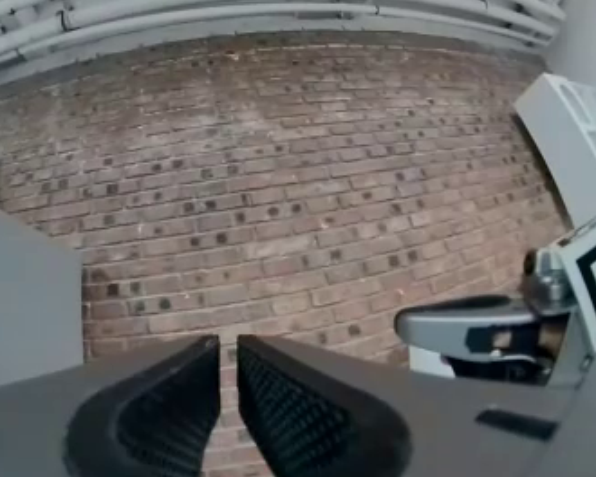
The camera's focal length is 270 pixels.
Comparing how far the spot at (338, 51) and the spot at (11, 4) are from the camera, the farther is the spot at (338, 51).
Comparing how far the spot at (29, 11) and the spot at (0, 9) are from the camera, the farther is the spot at (29, 11).
The camera sees the spot at (82, 246) at a depth of 71 cm.
The distance from the camera to the spot at (22, 159) comes out to 70 cm.
The depth of the spot at (94, 306) is 68 cm.
